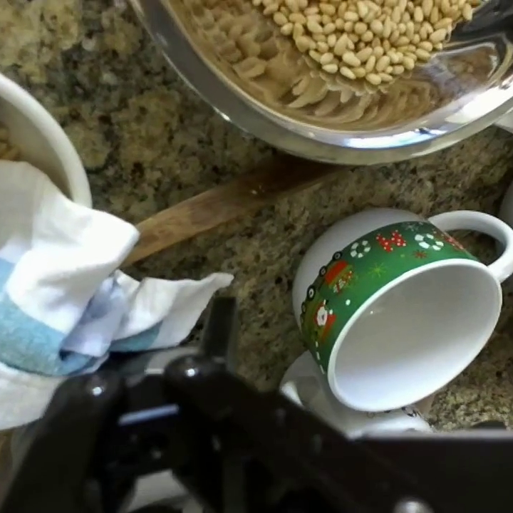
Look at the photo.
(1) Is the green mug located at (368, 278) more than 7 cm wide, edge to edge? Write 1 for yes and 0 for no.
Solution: 1
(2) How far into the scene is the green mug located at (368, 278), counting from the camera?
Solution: The camera is 27.9 cm from the green mug located at (368, 278).
